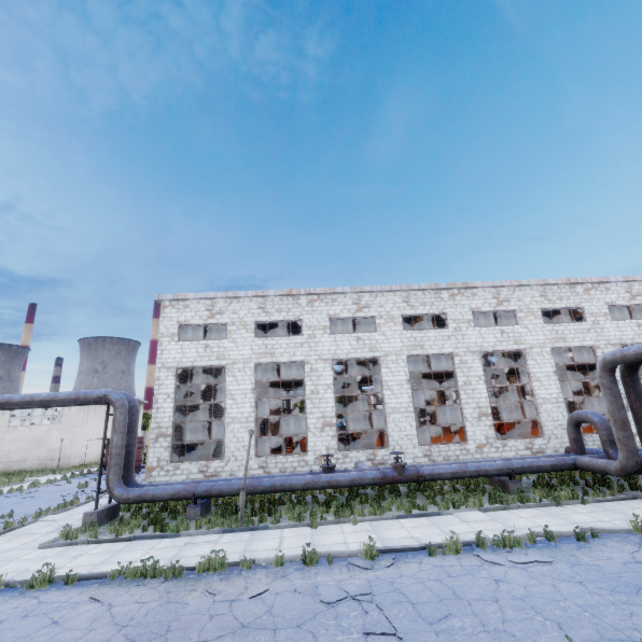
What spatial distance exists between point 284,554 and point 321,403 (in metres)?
10.2

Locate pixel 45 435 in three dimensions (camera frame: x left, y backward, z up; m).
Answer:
(30.15, -38.31, -12.61)

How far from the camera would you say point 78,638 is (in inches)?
250

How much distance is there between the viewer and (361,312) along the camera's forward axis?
2130 centimetres

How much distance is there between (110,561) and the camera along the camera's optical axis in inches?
394

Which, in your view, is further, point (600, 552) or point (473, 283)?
point (473, 283)

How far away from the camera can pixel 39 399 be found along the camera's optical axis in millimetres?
14969

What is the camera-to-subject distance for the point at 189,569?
354 inches

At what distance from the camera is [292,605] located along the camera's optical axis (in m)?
6.94

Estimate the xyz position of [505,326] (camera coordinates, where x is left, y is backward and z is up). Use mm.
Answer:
(-11522, -21383, -393)

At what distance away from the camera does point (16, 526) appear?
47.2 ft

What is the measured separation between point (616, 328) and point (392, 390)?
1508 cm

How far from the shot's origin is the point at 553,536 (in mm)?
9278

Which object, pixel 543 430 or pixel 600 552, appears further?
pixel 543 430

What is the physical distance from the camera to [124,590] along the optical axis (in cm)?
812

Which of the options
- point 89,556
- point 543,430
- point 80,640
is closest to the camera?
point 80,640

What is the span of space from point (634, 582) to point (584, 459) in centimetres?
923

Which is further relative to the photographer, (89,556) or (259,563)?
(89,556)

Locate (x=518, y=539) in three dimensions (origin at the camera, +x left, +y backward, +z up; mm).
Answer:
(-5088, -8919, -5620)

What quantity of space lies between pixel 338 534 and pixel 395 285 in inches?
571

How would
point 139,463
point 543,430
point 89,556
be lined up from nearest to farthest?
point 89,556, point 543,430, point 139,463

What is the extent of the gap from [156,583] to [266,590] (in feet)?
9.58

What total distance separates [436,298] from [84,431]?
42.0m
